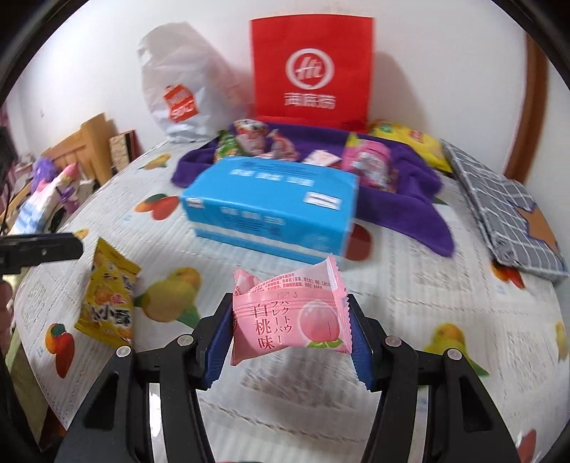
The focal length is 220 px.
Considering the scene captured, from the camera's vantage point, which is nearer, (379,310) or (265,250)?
(379,310)

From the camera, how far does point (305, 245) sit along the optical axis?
177 millimetres

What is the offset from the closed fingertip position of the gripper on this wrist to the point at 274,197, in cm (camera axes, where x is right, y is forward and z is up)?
(-1.3, 4.3, 7.2)

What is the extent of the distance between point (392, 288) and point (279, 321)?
127 millimetres

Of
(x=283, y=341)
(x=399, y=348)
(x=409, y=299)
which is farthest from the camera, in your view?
(x=409, y=299)

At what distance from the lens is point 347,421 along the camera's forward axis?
0.10 m

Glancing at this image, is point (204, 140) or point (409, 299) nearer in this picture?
point (409, 299)

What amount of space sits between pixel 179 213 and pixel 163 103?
0.35m

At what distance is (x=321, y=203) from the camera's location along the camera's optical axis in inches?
6.54

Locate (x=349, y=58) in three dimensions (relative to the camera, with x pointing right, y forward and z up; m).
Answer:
(0.101, 0.264, 0.311)

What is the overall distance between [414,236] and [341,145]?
9.33 inches

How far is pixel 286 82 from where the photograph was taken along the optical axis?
0.33m

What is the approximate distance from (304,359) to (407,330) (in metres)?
0.09

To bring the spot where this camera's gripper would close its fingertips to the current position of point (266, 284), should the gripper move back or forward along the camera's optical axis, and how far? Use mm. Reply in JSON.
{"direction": "back", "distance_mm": 24}

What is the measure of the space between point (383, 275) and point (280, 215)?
109 mm

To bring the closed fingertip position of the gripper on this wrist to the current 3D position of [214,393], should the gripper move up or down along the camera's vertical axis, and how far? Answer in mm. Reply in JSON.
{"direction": "down", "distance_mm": 66}

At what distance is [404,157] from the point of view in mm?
290

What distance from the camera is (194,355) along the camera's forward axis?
2.74 inches

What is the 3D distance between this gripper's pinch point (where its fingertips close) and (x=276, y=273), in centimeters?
6.4

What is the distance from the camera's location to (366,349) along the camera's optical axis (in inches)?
2.82

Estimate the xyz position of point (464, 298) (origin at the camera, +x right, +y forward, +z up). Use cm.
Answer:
(17.3, 16.1, -5.6)

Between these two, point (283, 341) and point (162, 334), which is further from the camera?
point (162, 334)

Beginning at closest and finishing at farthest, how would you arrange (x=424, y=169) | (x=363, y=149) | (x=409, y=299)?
(x=409, y=299) < (x=363, y=149) < (x=424, y=169)

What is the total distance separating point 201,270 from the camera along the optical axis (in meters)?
0.19

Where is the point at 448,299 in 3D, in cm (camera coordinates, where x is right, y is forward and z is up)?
(15.0, 16.3, -5.4)

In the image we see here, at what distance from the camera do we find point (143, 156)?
1.376ft

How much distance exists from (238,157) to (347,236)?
0.15m
